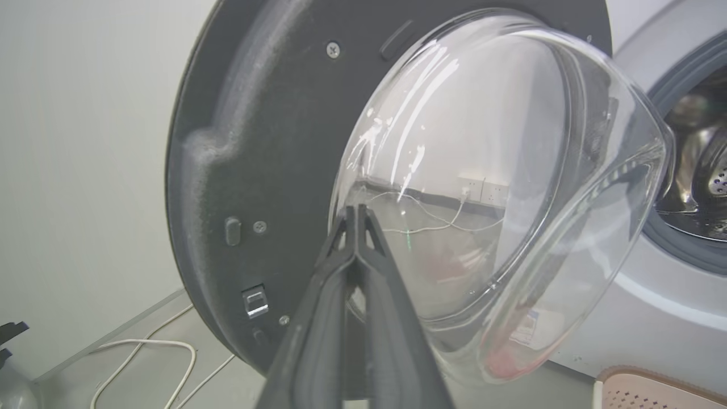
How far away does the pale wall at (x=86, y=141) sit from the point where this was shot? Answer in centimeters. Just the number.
58.6

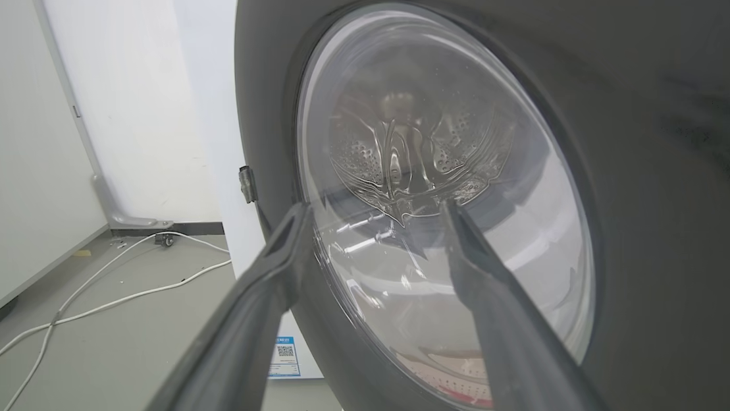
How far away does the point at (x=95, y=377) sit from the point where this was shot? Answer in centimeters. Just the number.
70.6

